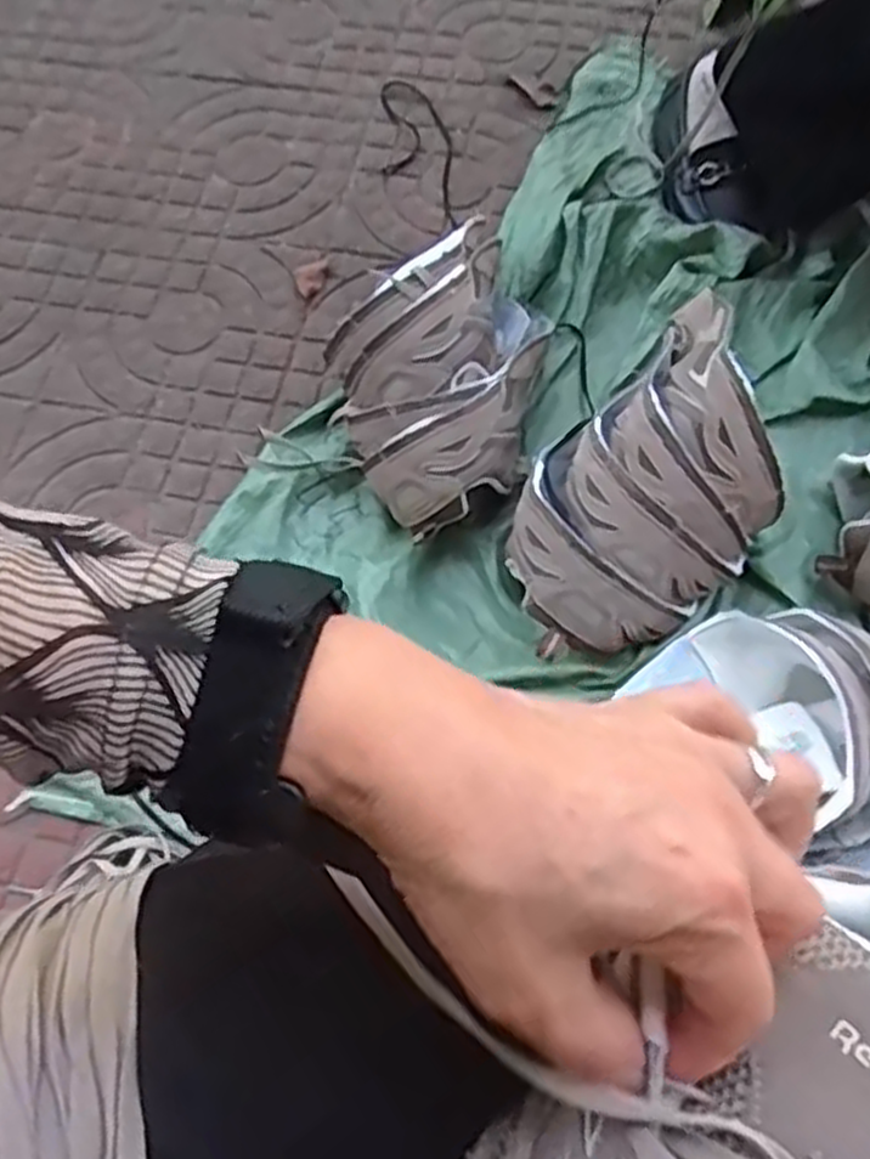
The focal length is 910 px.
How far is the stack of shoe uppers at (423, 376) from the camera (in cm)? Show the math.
Opposite edges: (382, 282), (512, 489)
Physical size ≈ 21.7 cm
Size in pixels = √((512 - 382)² + (489 - 282)²) = 244 px
Distance from the camera = focal length × physical size / size in pixels = 910 × 21.7 / 244 = 80.9 cm
